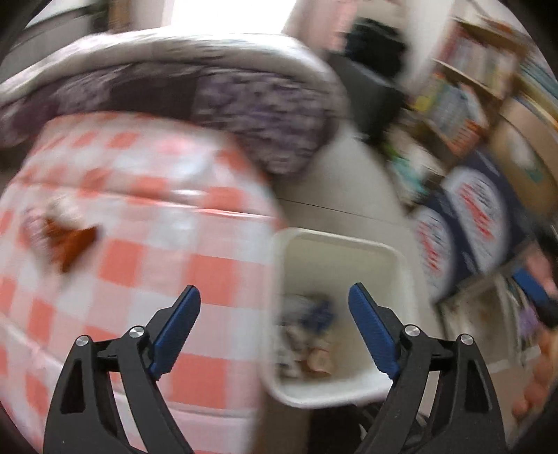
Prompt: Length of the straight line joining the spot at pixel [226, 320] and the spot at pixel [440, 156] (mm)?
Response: Approximately 1186 mm

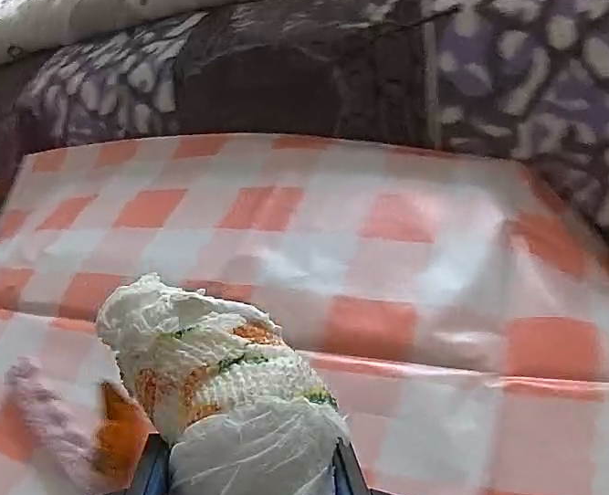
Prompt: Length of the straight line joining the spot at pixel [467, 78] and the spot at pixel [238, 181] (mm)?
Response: Approximately 219 mm

